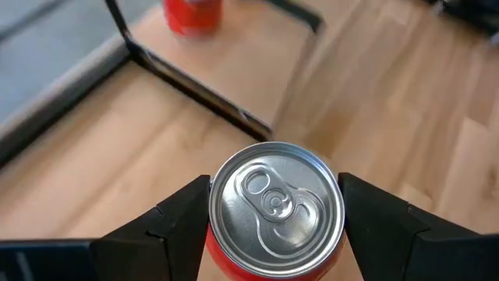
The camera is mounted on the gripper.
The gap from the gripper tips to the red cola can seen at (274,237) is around 0.025 meters.
